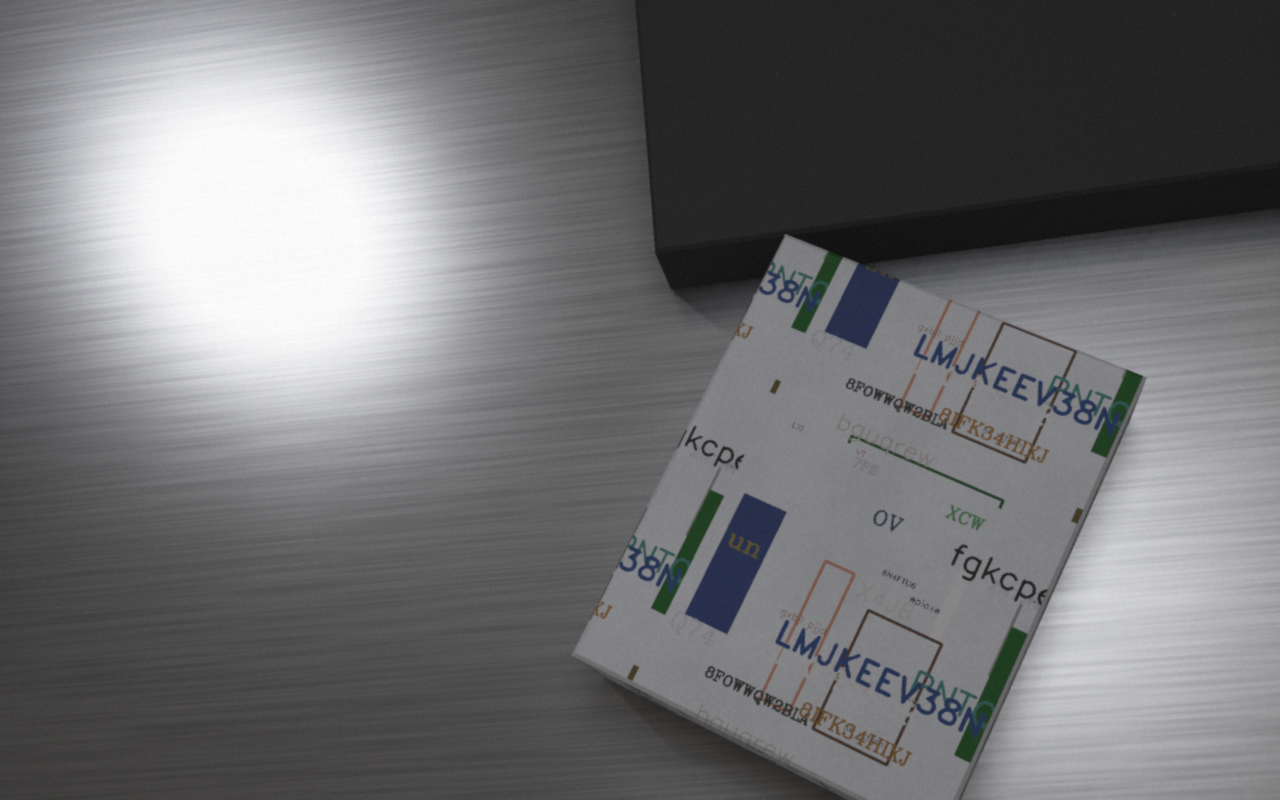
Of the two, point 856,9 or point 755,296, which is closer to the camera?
point 755,296

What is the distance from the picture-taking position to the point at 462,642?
0.34 m

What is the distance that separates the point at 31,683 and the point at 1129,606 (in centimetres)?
24.0

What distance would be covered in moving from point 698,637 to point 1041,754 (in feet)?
0.24

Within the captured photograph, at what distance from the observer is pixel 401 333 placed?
366 mm

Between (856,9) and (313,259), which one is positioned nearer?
(856,9)

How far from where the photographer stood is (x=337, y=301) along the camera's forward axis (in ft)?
1.22

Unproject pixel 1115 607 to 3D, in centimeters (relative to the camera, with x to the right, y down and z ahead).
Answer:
(9.6, 4.2, 31.9)

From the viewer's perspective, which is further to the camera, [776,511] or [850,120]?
[850,120]

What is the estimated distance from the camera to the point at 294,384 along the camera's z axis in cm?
36.7

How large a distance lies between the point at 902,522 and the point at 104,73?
23.8 centimetres

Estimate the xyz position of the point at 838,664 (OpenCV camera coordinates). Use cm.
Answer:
(3.7, 4.9, 29.6)

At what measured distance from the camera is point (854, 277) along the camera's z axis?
0.32m

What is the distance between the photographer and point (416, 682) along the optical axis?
341mm

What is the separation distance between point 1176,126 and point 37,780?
0.923 feet

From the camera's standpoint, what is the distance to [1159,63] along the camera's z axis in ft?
1.08

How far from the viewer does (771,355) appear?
1.039ft
